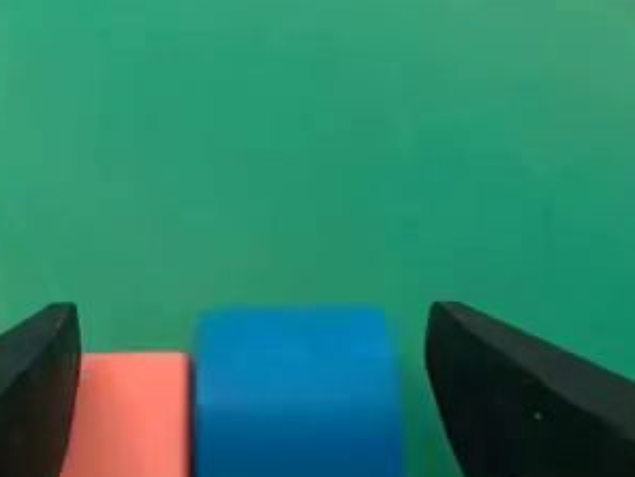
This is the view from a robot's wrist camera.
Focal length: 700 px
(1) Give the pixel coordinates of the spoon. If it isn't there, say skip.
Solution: skip
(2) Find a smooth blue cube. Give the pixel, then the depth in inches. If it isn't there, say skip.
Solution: (293,422), 3.8in
